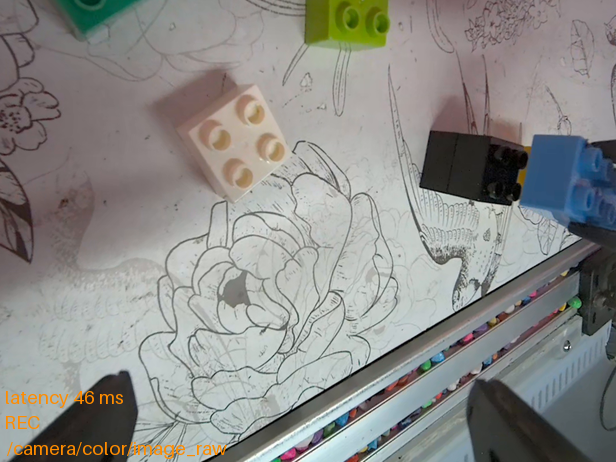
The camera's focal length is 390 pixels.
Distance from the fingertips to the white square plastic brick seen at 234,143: 8.3 cm.
